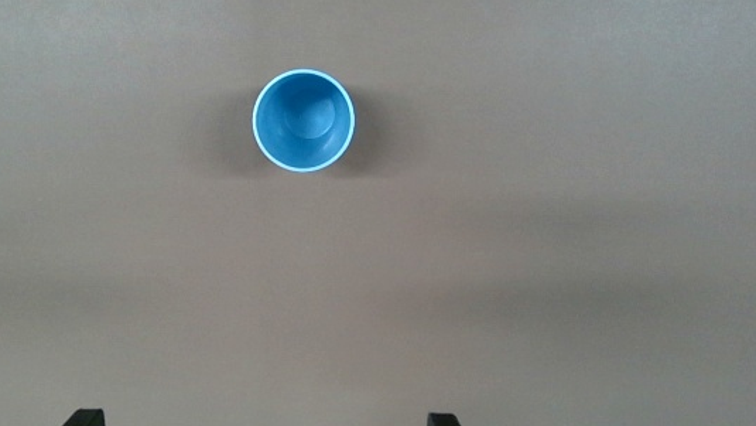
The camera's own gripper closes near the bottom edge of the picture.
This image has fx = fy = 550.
the cup along-axis offset from fingertips: 14.7 inches
the cup above/below tool axis (wrist cam): Up by 5.0 inches
sideways move to the cup: Right by 0.3 inches
